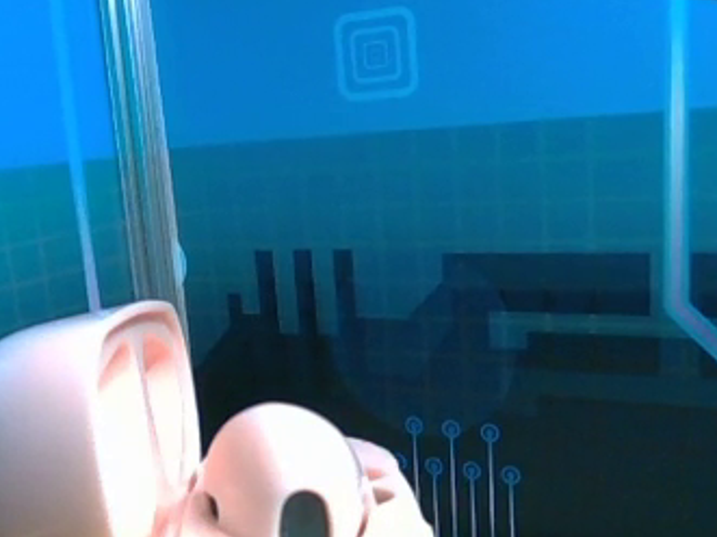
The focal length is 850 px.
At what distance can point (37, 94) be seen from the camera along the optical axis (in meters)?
0.755

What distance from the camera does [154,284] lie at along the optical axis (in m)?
0.873

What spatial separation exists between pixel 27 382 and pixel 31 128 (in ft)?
2.445

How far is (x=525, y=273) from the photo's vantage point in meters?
0.736

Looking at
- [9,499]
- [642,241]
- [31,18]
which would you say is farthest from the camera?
[31,18]

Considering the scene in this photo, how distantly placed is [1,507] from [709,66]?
67.4 centimetres

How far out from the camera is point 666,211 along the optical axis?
681mm

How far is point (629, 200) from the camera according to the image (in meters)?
0.691

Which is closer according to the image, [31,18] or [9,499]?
[9,499]

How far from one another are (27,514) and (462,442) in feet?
2.459

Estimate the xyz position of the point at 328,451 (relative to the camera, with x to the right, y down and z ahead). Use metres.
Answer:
(-0.002, 0.014, 0.065)

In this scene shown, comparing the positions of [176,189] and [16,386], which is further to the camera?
[176,189]

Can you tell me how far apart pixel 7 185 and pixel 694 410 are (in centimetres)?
61.0

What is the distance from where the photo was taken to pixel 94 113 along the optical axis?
32.22 inches

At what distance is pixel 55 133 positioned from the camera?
774 millimetres

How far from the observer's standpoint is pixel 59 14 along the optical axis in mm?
777

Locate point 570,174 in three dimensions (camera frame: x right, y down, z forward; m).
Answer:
(0.172, -0.076, 0.706)

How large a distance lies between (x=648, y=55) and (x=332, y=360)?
0.390 m

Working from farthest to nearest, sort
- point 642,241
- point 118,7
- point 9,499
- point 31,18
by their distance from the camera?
point 118,7 → point 31,18 → point 642,241 → point 9,499

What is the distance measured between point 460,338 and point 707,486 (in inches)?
9.26

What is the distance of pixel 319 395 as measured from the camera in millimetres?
845

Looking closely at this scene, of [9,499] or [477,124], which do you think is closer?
[9,499]

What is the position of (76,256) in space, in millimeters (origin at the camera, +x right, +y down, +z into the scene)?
(-272, -11, 799)
